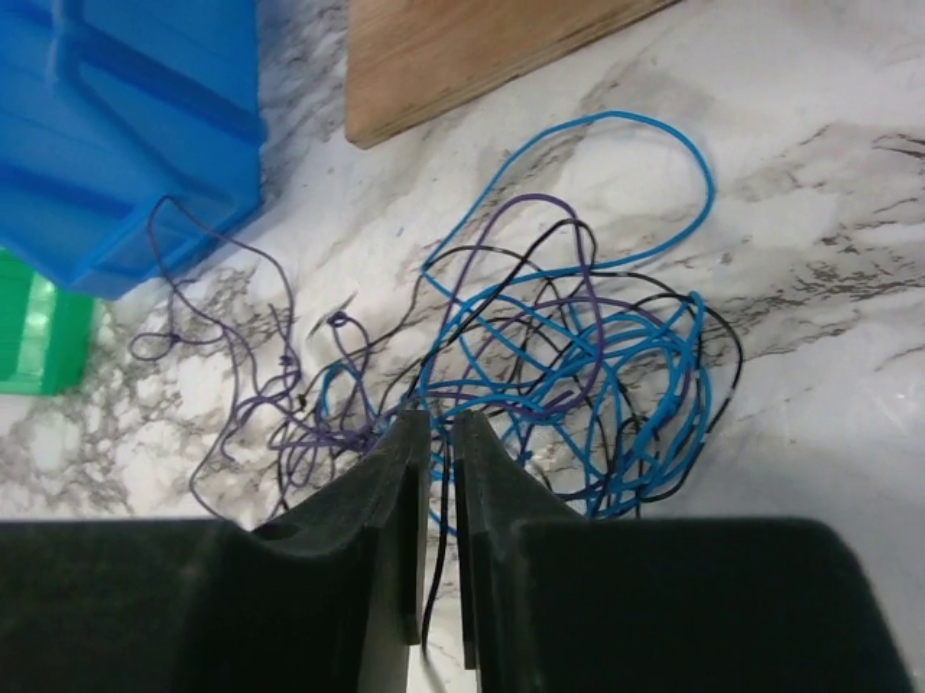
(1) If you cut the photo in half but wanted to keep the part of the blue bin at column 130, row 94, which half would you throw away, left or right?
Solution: right
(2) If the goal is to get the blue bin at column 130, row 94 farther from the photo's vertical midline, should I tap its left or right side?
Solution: right
